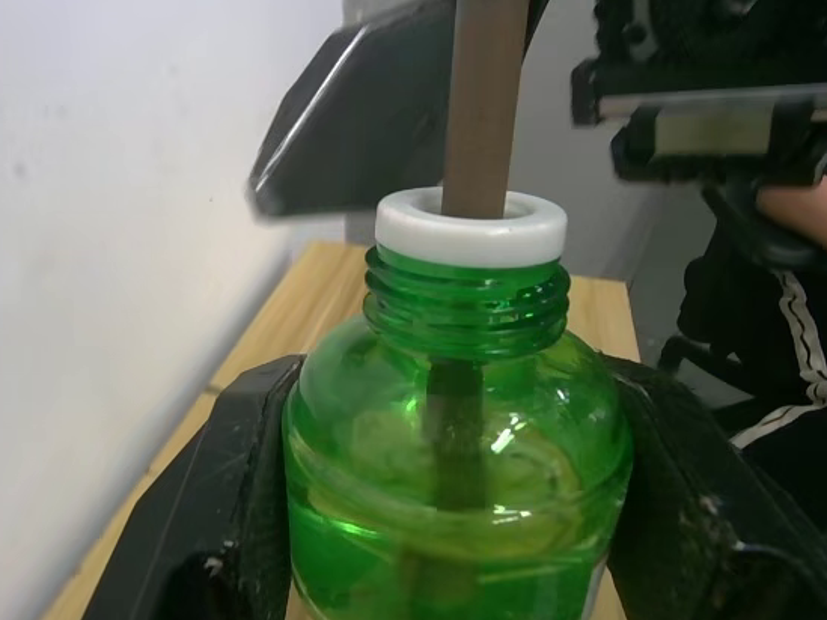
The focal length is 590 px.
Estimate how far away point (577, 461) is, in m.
0.065
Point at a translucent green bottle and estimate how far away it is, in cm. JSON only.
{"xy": [410, 479], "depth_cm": 6.4}
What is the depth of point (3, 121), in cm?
25.9
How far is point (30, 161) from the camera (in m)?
0.277
